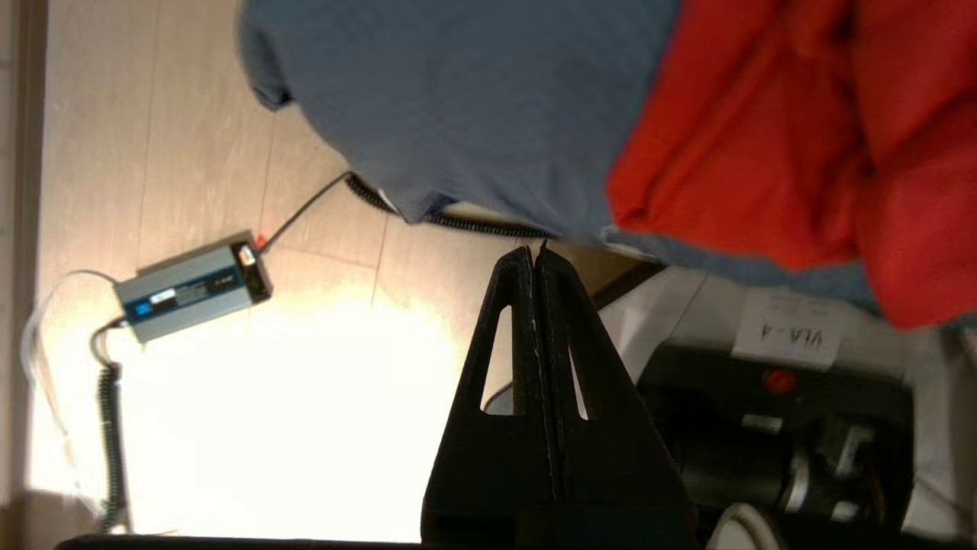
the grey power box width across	114 millimeters
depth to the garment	171 millimeters
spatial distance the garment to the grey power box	838 millimeters
